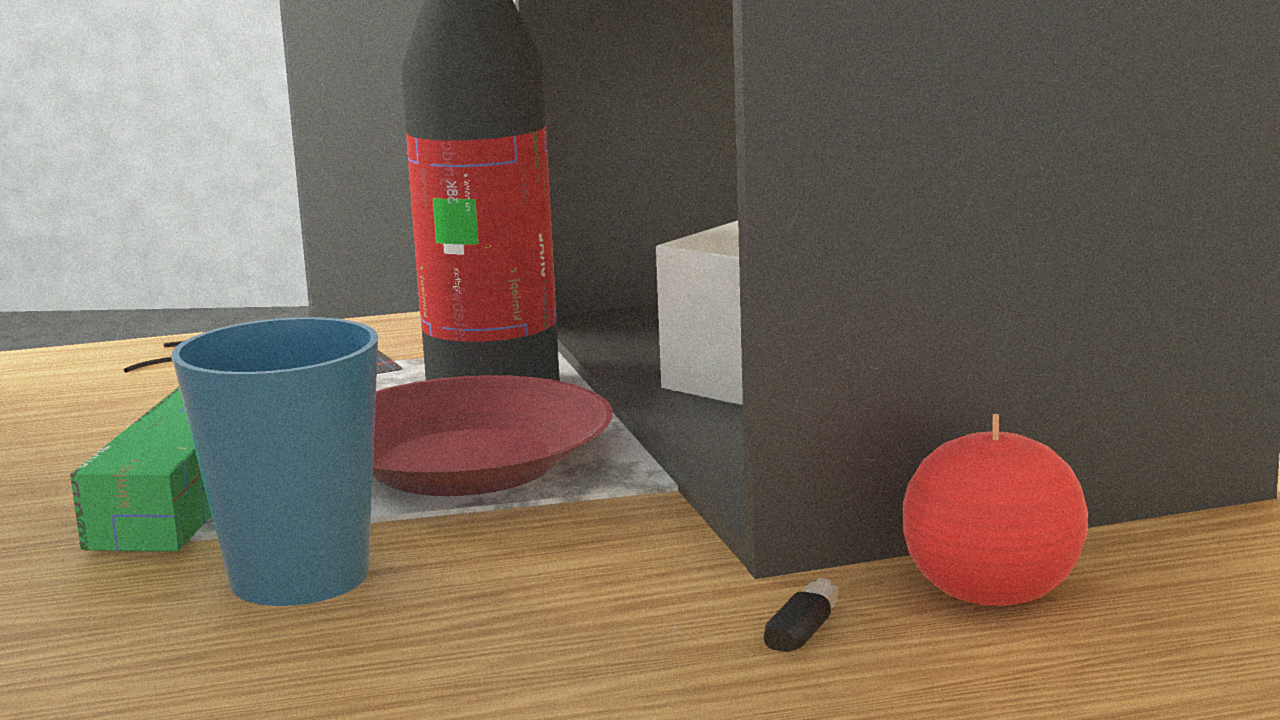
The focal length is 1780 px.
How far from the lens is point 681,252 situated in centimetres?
94.3

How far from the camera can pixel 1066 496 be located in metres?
0.691

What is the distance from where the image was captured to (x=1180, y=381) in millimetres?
784

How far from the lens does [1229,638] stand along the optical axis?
0.680 m

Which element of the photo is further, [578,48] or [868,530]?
[578,48]

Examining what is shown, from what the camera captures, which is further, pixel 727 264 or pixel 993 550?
pixel 727 264

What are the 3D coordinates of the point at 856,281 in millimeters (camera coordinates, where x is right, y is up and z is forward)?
(89, 32, 727)

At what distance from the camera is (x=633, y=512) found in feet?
2.725

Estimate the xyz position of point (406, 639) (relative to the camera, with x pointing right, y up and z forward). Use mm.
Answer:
(-93, -111, 709)

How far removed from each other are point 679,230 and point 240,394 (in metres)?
0.485

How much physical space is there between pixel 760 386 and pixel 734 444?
6.28 inches

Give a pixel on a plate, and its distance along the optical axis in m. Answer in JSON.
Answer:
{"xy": [480, 432], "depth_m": 0.930}

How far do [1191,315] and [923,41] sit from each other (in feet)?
0.592

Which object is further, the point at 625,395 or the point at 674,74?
the point at 674,74

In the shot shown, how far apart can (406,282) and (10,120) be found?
7.378 feet

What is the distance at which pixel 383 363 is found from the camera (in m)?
1.072

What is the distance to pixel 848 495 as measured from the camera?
753 mm

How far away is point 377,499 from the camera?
85.3 cm
